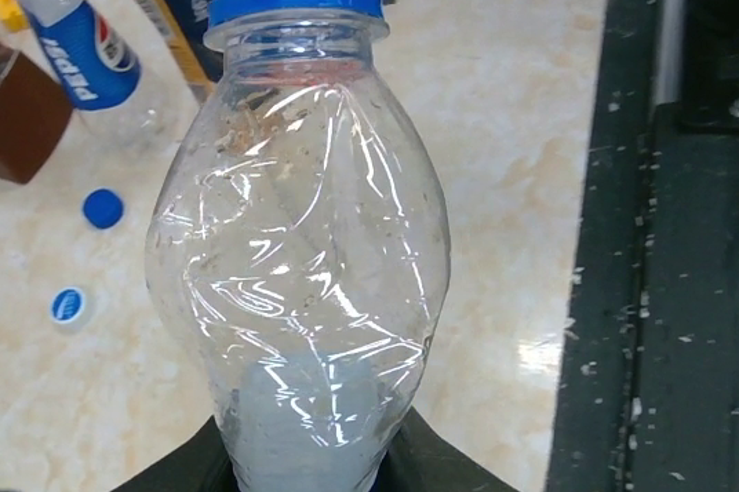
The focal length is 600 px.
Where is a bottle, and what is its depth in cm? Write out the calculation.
Pixel: (295, 254)
Endpoints: (166, 323), (436, 323)
Span in pixels = 436 - 166 = 270 px
Physical span: about 4.4 cm
Depth = focal length * physical span / span in pixels = 600 * 4.4 / 270 = 9.8 cm
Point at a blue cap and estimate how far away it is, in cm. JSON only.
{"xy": [101, 206], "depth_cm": 45.8}
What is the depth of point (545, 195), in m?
0.390
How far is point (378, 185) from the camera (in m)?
0.095
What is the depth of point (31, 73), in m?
0.474
